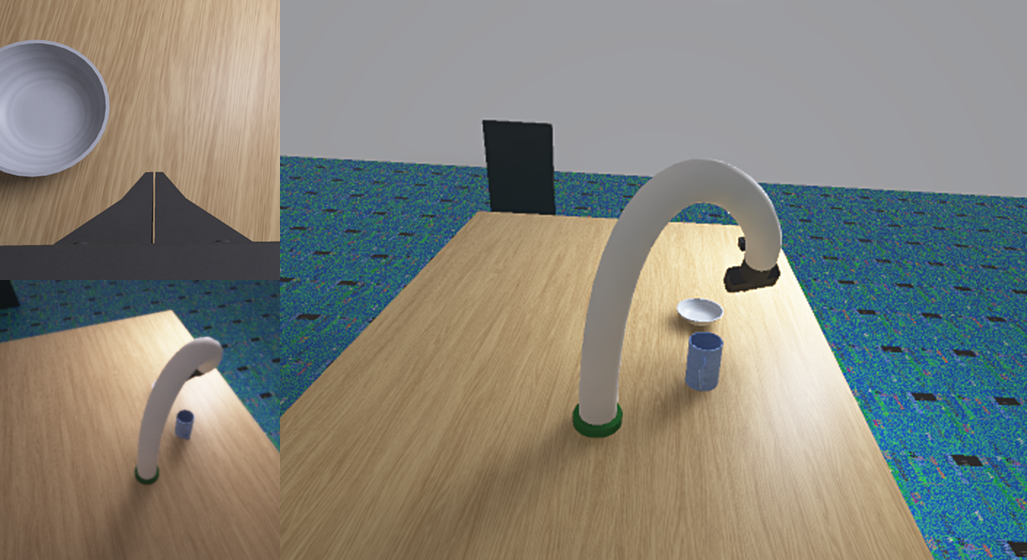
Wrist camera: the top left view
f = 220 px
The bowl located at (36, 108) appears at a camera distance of 20.9 centimeters.
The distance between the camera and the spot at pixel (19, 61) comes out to 20.0 centimeters.
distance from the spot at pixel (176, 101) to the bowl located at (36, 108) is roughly 13.4 centimeters
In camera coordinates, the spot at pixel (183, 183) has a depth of 21.1 centimeters.
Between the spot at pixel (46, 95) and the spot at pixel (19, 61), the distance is 3.4 centimeters.
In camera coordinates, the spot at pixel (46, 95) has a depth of 21.1 centimeters.
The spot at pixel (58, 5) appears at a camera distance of 23.0 centimeters.
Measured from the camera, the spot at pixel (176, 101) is 22.3 centimeters away.
